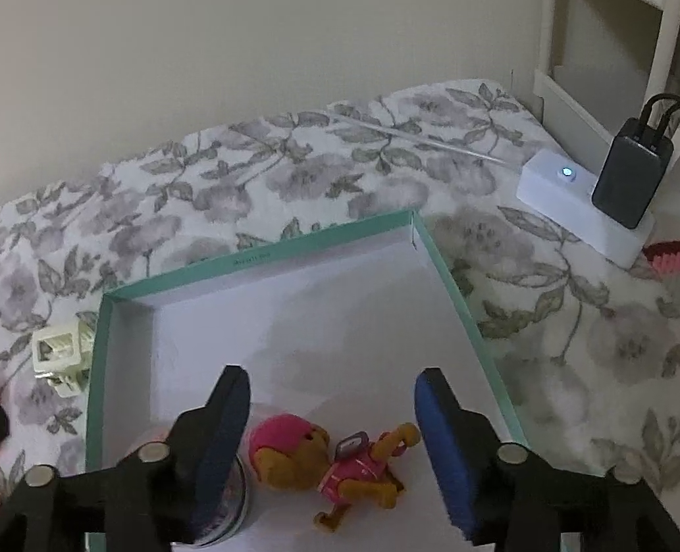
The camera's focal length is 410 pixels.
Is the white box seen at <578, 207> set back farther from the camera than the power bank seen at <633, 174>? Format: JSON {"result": true}
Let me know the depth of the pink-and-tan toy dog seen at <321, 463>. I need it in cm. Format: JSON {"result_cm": 17.8}
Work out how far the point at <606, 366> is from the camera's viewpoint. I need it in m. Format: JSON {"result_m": 0.215}
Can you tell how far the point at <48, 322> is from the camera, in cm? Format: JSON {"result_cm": 28.9}
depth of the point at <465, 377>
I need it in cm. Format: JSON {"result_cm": 22.3}
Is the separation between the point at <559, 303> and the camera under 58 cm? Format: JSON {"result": true}
